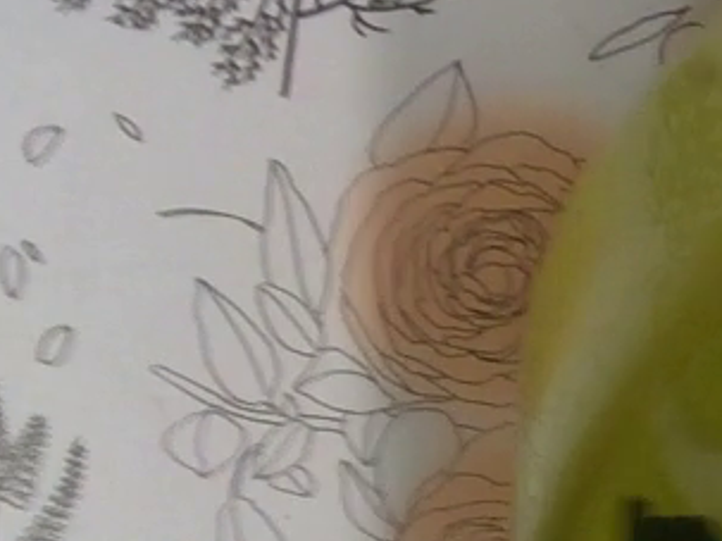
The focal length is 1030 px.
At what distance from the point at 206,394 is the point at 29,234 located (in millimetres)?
28

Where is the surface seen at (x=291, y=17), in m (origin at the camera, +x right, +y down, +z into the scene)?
(-0.008, -0.030, 0.121)

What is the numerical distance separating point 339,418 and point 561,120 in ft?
0.16

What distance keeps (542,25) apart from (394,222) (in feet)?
0.10

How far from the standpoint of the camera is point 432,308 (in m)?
0.13

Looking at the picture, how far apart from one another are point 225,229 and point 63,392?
0.03 meters

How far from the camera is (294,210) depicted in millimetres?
128

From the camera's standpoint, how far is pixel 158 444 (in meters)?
0.14

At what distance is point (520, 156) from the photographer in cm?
12.7

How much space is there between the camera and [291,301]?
0.13m

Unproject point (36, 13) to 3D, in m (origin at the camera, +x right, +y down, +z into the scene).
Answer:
(-0.036, -0.029, 0.121)

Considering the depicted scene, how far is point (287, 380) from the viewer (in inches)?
5.28

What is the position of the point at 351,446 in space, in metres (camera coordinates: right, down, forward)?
(-0.001, 0.023, 0.137)

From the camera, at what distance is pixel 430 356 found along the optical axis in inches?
5.28

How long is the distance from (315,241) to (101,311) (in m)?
0.03

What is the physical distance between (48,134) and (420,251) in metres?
0.05

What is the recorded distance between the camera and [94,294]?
13.0 cm

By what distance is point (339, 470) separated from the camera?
13.8 centimetres
